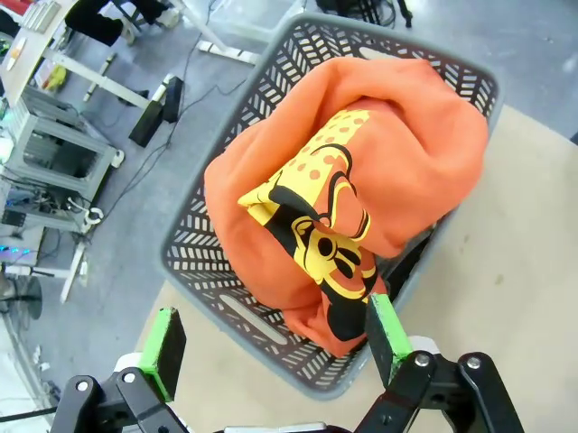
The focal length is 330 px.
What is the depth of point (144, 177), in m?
1.767
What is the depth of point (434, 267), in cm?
32.6
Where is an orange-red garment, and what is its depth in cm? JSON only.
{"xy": [415, 145], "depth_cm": 19.1}
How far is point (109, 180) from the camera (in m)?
1.908
